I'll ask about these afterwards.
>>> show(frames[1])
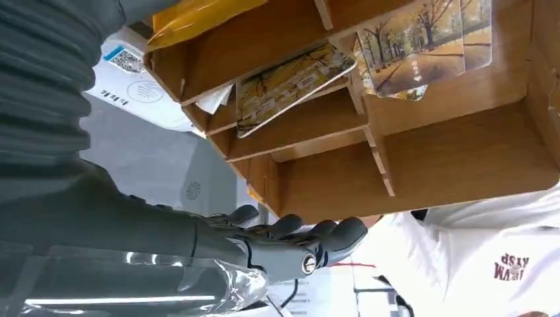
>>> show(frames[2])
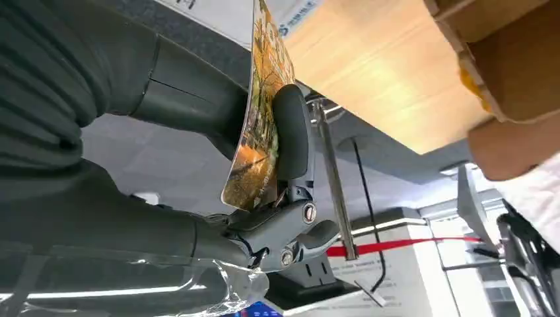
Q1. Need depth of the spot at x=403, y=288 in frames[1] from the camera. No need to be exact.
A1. 616 millimeters

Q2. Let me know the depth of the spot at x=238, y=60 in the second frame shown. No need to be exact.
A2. 1267 millimeters

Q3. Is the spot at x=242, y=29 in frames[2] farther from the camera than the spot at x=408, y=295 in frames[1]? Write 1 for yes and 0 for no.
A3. 0

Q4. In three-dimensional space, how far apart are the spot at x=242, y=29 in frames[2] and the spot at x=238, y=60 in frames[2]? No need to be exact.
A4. 1132 millimeters

